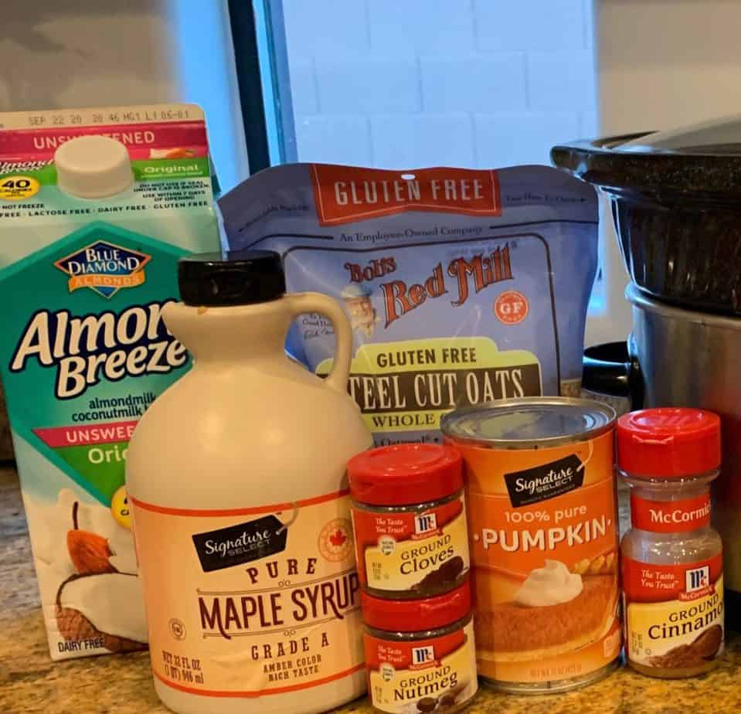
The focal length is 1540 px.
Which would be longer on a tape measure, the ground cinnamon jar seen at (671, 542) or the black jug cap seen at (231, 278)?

ground cinnamon jar

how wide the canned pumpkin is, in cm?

6.2

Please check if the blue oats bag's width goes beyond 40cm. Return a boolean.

False

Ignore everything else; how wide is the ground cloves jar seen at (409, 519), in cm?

4.6

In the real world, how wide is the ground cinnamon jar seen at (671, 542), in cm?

4.2

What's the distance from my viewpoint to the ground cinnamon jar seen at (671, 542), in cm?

66.1

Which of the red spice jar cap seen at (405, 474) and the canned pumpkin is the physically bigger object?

canned pumpkin

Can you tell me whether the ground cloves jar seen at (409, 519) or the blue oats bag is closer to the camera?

ground cloves jar

